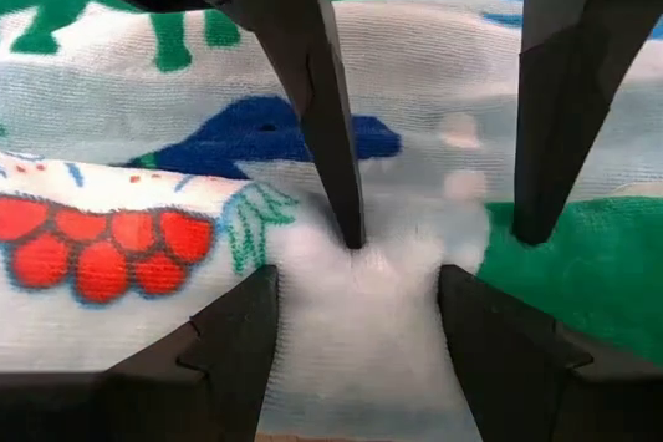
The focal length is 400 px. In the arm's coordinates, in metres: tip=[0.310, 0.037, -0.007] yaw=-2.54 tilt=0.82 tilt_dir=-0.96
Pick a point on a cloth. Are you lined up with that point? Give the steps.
Cloth: pixel (80, 232)
Going straight down, the gripper lands at: (363, 289)
Gap right in the picture: about -0.081 m
Gap up in the picture: about 0.016 m
Picture right, in the arm's axes = (cos(yaw), sin(yaw)) = (cos(-2.54), sin(-2.54)) = (-0.824, -0.566)
Picture up, in the arm's axes = (-sin(yaw), cos(yaw)) = (0.566, -0.824)
Move = gap right * picture right + gap up * picture up = -0.081 * (-0.824, -0.566) + 0.016 * (0.566, -0.824) = (0.076, 0.033) m
Target = tip + move = (0.310, 0.037) + (0.076, 0.033) = (0.386, 0.070) m
Distance to move = sqrt(0.076^2 + 0.033^2) = 0.083 m
Lined up (within 0.02 m)? 0.083 >= 0.02, so no
